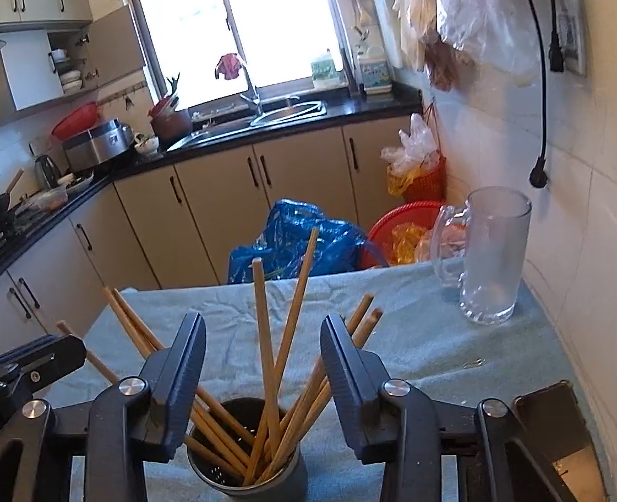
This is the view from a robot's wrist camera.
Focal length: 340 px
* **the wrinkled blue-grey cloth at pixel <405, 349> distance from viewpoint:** 38.4 centimeters
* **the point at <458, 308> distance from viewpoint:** 41.9 centimeters
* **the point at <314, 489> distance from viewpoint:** 25.8 centimeters
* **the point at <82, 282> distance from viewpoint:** 115.1 centimeters
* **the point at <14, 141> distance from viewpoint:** 122.5 centimeters
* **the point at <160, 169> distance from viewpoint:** 137.5 centimeters
